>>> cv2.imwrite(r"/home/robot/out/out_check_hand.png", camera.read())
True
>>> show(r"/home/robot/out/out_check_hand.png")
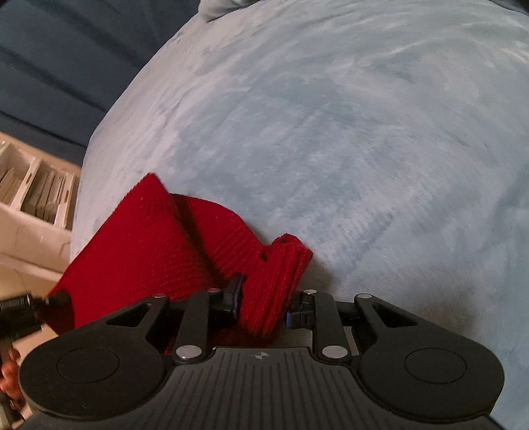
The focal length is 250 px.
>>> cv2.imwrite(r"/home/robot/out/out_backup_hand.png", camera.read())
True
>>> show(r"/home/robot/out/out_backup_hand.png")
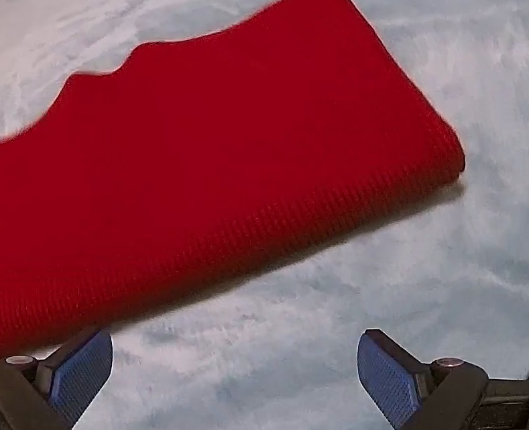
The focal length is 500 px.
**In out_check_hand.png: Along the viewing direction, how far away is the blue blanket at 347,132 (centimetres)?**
17.0

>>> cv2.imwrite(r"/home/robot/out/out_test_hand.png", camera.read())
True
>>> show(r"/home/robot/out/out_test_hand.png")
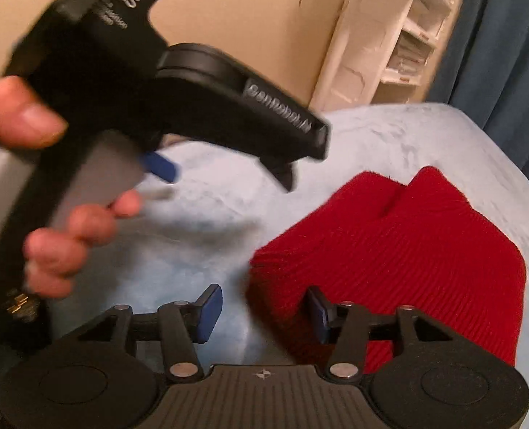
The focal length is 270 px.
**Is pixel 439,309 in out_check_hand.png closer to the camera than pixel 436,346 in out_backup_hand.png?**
yep

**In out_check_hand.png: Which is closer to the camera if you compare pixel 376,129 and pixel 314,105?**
pixel 376,129

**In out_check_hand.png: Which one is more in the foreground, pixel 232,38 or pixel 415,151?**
pixel 415,151

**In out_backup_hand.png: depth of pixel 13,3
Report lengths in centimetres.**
91.1

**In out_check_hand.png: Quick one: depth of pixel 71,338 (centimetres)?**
5.0

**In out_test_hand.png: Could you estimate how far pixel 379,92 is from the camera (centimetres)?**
95.7

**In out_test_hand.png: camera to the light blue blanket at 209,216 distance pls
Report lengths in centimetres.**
21.0

